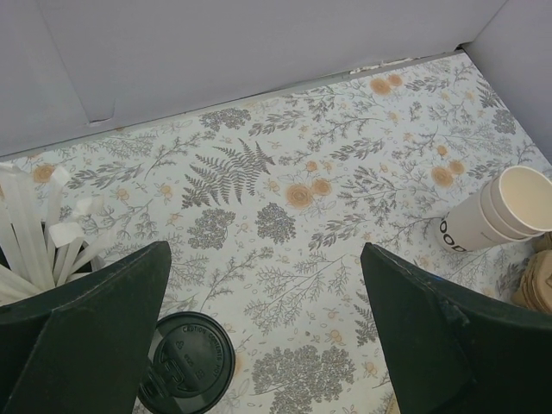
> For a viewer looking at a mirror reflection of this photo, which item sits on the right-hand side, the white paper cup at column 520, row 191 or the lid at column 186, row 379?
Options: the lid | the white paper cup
the lid
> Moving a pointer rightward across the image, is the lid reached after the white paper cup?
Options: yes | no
no
